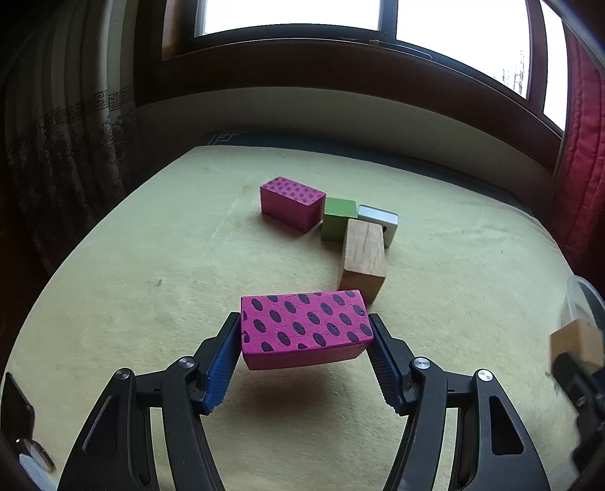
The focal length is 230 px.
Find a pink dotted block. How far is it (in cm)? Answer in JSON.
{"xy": [291, 201], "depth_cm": 20.4}
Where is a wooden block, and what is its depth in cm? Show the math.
Pixel: (363, 256)
Edges: (341, 259), (386, 266)
Size in the image = √((386 − 341)² + (266 − 259)²) = 46 px
True size ≈ 3.2 cm
Depth = focal length × true size ÷ size in the image = 230 × 3.2 ÷ 46 = 16.0 cm
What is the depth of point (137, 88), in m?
0.376
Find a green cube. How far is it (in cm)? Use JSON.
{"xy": [338, 218], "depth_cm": 19.2}
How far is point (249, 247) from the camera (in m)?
0.198
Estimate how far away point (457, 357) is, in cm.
12.7
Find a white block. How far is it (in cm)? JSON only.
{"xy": [379, 220], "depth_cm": 19.3}
